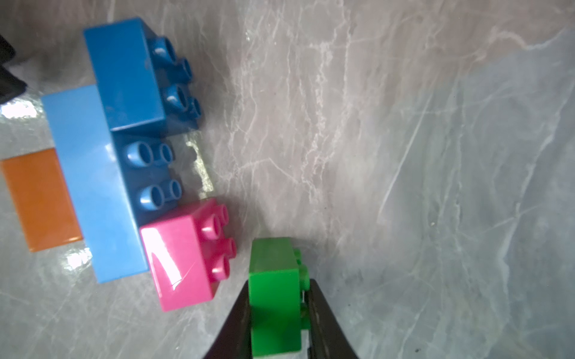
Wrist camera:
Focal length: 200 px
gripper-frame offset to the green brick at pixel (x=278, y=279), in meters? -> left: 0.002 meters / up: 0.021 meters / back: 0.011 meters
In the image from the wrist camera, what shift lines the gripper up on the pink brick at pixel (x=190, y=252), in meters? -> left: 0.034 meters / up: 0.030 meters
In order to align with the orange brick at pixel (x=54, y=213), should the arm translate left or right? -> left
